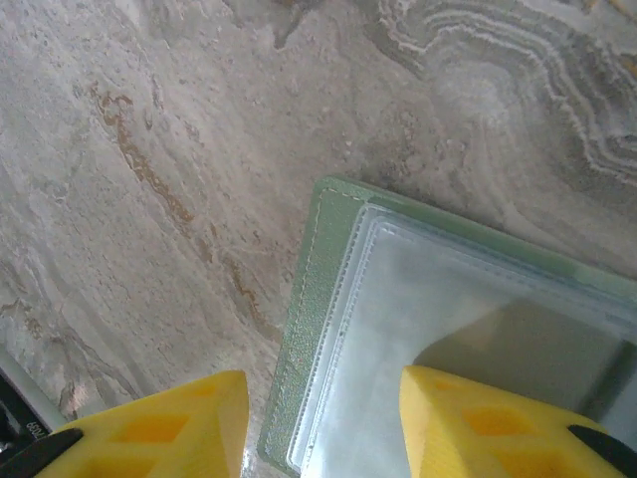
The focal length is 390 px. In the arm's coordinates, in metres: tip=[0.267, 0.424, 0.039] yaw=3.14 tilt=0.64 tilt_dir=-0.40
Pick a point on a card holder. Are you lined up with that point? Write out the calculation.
Card holder: at (328, 299)
Where the gripper would land if it went straight down: (355, 359)
Gap right in the image ≈ -0.009 m
Gap up in the image ≈ 0.015 m
Image right, in the arm's axes = (cos(yaw), sin(yaw)) = (cos(3.14), sin(3.14)) = (-1.000, 0.002)
Image up, in the arm's axes = (-sin(yaw), cos(yaw)) = (-0.002, -1.000)
Move = gap right × image right + gap up × image up = -0.009 × (-1.000, 0.002) + 0.015 × (-0.002, -1.000) = (0.009, -0.015) m
New position = tip + move = (0.267, 0.424) + (0.009, -0.015) = (0.276, 0.409) m
Length of the move = √(0.009² + (-0.015)²) = 0.017 m
Lined up (within 0.02 m)? 0.017 < 0.02, so yes
